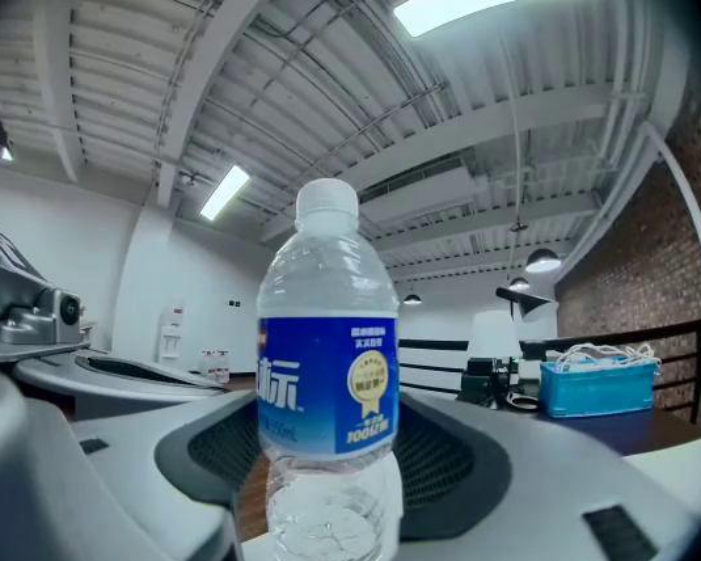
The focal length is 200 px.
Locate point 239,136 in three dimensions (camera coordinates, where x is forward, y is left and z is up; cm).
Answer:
(167.4, 114.6, 157.1)

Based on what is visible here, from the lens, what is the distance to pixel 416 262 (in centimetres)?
512.2

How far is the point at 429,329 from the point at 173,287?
227.99 inches

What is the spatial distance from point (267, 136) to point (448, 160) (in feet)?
6.340

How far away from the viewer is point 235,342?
2.928m

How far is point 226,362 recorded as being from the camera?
262.5 centimetres

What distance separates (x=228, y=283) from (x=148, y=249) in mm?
1400

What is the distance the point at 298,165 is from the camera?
7.171ft

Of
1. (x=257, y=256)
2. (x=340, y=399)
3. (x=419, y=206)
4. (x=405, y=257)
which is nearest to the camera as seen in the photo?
(x=340, y=399)

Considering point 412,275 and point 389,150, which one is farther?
point 412,275

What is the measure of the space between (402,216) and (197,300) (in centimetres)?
345.2

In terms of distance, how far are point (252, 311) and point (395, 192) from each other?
2983mm

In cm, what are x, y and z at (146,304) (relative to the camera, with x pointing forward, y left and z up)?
(194.7, 289.0, -30.7)

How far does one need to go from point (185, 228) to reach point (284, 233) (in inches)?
73.35

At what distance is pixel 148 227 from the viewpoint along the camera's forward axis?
2.045 m

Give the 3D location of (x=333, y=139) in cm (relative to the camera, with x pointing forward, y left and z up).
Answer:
(184.8, 14.8, 148.6)

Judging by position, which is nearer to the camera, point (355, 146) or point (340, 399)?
point (340, 399)

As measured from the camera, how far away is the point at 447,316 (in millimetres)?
5006

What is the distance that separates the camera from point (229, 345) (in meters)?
2.848

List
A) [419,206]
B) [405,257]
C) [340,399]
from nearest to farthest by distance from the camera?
1. [340,399]
2. [419,206]
3. [405,257]

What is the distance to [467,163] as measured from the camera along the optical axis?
6.307 feet

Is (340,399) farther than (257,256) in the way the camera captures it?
No

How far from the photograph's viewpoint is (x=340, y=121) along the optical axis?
5.377 ft
